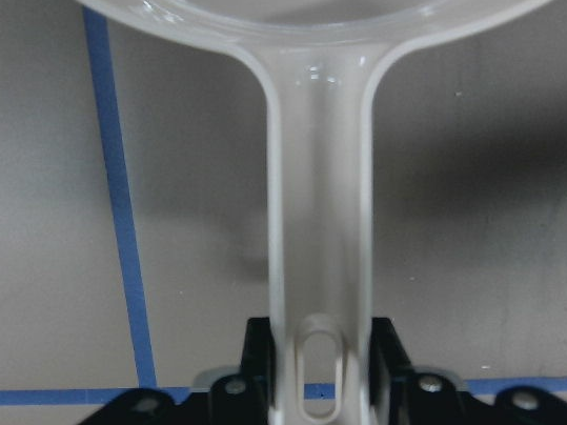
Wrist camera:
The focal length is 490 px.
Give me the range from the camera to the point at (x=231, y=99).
22.2 cm.
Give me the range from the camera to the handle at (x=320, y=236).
15.3 cm.
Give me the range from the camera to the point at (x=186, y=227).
23.7 cm.
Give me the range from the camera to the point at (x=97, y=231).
23.9 cm.
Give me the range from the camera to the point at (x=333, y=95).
15.2 cm.
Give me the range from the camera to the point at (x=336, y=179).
15.2 cm.
